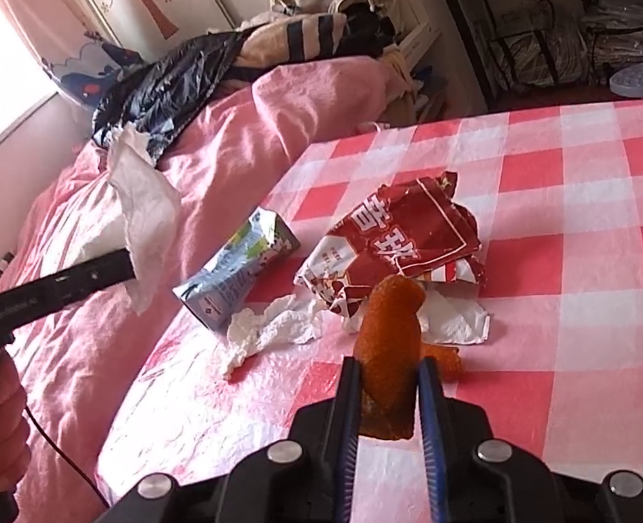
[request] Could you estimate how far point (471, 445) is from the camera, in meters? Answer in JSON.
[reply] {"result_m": 0.08}
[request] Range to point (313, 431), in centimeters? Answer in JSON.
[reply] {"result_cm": 9}
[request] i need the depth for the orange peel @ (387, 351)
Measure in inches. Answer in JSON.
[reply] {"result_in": 5}
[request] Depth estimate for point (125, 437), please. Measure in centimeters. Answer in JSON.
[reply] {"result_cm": 35}
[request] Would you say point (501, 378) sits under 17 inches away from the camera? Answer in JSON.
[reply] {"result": true}
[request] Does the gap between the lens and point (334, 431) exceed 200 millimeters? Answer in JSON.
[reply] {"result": false}
